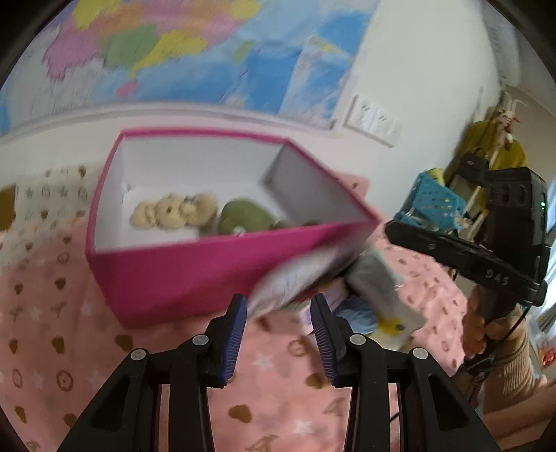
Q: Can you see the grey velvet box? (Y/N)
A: N
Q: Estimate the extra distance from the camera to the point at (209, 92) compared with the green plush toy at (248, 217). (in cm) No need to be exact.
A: 4
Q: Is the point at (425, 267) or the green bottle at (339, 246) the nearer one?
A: no green bottle in view
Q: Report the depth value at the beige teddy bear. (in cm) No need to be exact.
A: 24
